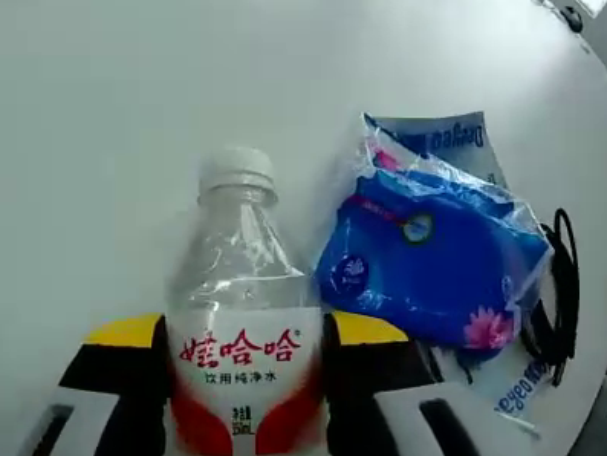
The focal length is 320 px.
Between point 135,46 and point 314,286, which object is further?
point 135,46

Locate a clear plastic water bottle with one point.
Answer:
(240,361)

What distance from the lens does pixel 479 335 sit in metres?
0.147

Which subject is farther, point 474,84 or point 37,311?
point 474,84

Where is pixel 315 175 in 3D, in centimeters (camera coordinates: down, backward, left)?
(-2.9, -17.8, -0.7)

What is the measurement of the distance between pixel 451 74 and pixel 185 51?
0.246m

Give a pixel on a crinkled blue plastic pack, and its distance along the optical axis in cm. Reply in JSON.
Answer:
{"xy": [433, 254], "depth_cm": 15.1}

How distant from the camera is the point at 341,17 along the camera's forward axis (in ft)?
0.820

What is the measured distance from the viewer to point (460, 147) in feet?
0.660

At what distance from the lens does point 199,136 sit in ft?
0.541

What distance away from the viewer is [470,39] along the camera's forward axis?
324mm

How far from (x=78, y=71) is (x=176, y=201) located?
121 millimetres

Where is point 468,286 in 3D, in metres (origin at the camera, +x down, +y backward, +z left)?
(0.033, -0.152, -0.087)

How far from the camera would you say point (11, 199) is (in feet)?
0.388

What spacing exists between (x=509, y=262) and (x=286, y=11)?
25.2cm

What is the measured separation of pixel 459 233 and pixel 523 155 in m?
0.191

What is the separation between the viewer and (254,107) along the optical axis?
183mm

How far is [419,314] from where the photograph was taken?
144mm

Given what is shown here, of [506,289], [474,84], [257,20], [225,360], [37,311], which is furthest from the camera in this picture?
[474,84]
